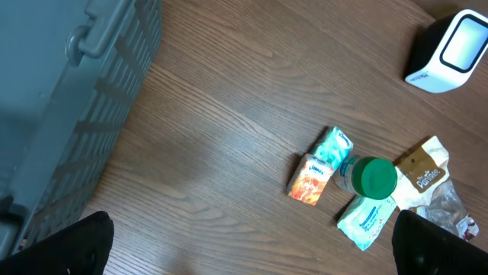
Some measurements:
How far must I push the gripper forward so the fingertips line up with the green-lidded container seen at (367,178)?
a) 0.241 meters
b) 0.752 meters
c) 0.426 meters

a) 0.241 meters

How far does the green-lidded container sit to either side of the jaws?
a) 0.186 meters to the right
b) 0.186 meters to the left

a) 0.186 meters to the right

